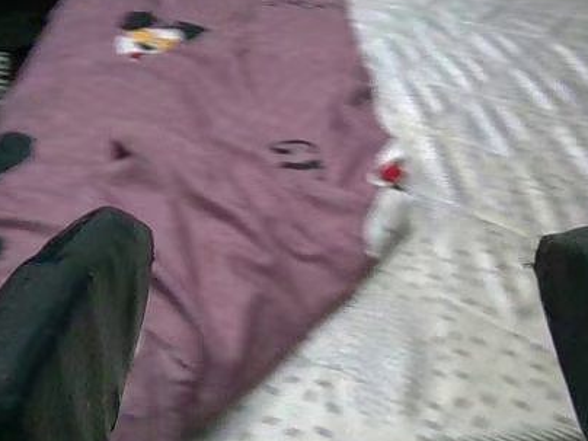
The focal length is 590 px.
Can you tell how far the spot at pixel <428, 285> is from the camera? Use centimeters. It's 43.4 centimeters away.
If I'm looking through this camera, how far away is the spot at pixel <187, 104>? Use centimeters. It's about 62.1 centimeters away.
When you look at this photo, can you tell me which of the two, the spot at pixel <194, 122> or the spot at pixel <466, 411>, is positioned farther away from the camera that took it? the spot at pixel <194, 122>
Given 82 centimeters, is the spot at pixel <479, 332> nearer the camera than that? Answer yes or no. yes
In this photo, does the spot at pixel <109, 104> lie less than 100 centimeters from the point the shot was taken from? Answer yes or no. yes
What's the camera depth reading for the spot at pixel <269, 109>? Use centimeters. 60.3 centimeters.
Estimate the true distance between the spot at pixel <109, 104> and the spot at pixel <466, 411>. Use centimeters. Close to 47.2 centimeters.
Compute the norm of the vector from the spot at pixel <269, 109> to the spot at pixel <428, 285>. Use centimeters. Looks like 26.4 centimeters.
